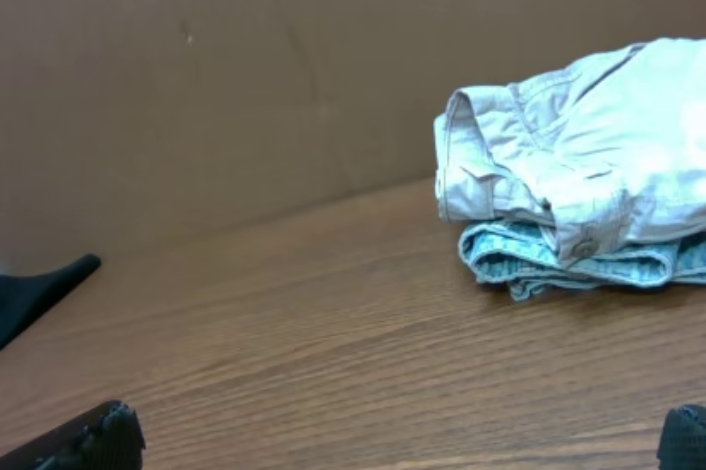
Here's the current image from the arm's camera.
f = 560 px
Operator: What is the depth gap between the gripper fingertips and the cloth seen at 681,138, along the approach direction only? In cm, please. Round it.
Robot: 30 cm.
Operator: Where does the cloth seen at 681,138 sit laterally compared with the fingertips? In cm, please. Round it.
Robot: 19 cm to the right.
